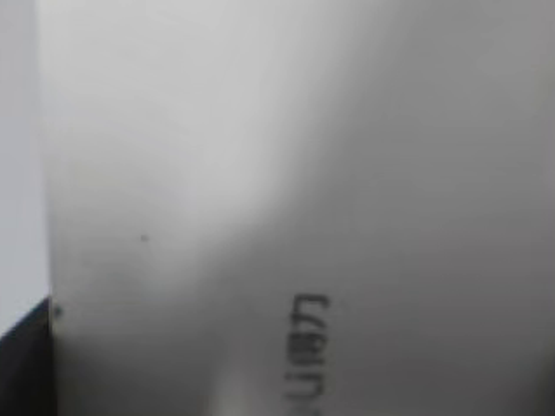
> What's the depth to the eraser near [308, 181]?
0.10m
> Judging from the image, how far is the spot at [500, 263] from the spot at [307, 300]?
0.02m
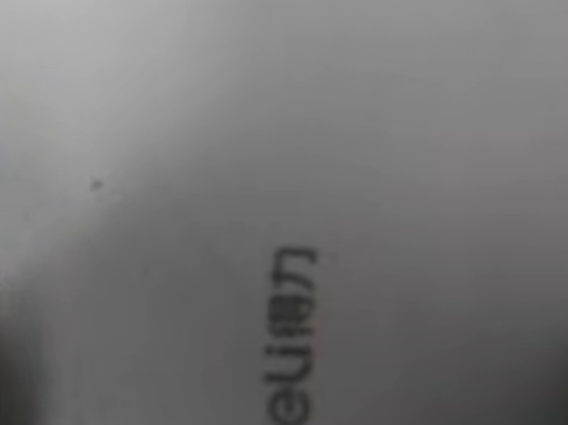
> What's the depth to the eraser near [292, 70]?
0.09m
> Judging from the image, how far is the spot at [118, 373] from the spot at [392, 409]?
0.03m
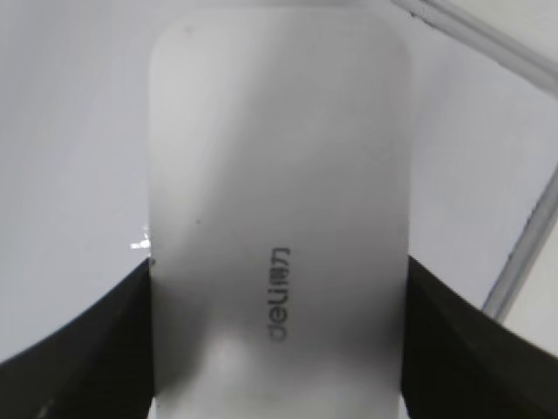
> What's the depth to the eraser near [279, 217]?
0.10m
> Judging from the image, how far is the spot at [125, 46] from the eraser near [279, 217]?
0.22m
